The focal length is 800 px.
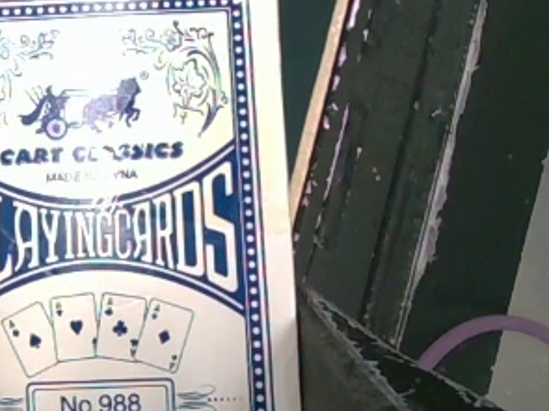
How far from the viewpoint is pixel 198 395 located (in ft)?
0.409

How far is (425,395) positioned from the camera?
0.097 m

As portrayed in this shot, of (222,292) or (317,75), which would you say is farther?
(317,75)

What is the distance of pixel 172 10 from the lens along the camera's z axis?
0.129 metres

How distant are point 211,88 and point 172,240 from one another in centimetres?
2.5

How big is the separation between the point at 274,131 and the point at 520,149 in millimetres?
310

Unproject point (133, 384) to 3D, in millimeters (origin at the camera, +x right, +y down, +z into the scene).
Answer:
(-22, 28, 124)

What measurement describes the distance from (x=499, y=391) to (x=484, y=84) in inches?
5.89

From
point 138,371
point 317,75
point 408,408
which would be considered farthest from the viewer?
point 317,75

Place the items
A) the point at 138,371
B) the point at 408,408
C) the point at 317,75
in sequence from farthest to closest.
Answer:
the point at 317,75 → the point at 138,371 → the point at 408,408

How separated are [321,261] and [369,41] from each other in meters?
0.111

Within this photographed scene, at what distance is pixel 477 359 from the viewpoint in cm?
41.1

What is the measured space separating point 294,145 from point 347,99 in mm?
35

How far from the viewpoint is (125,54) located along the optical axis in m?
0.127

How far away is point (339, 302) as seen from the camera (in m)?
0.403

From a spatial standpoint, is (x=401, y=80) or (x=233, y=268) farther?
(x=401, y=80)

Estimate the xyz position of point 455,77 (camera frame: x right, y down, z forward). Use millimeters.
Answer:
(87, -64, 412)

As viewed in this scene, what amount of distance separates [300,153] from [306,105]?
24 mm

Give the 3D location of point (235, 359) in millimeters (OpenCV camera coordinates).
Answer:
(-7, 24, 126)

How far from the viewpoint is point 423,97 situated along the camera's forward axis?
409mm

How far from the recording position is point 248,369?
126mm

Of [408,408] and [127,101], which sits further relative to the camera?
[127,101]

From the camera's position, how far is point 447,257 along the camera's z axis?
1.342ft
